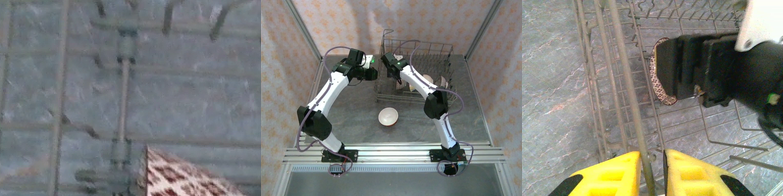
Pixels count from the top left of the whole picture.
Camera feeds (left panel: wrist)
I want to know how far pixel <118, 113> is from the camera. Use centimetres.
Estimated at 25.2 cm.
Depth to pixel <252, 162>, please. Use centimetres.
24.3 cm.
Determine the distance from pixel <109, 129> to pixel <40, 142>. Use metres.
0.042 m or so.
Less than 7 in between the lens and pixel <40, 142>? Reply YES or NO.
NO.
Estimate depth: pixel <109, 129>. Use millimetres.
250 mm or so.
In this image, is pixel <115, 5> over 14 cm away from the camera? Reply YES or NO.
YES.
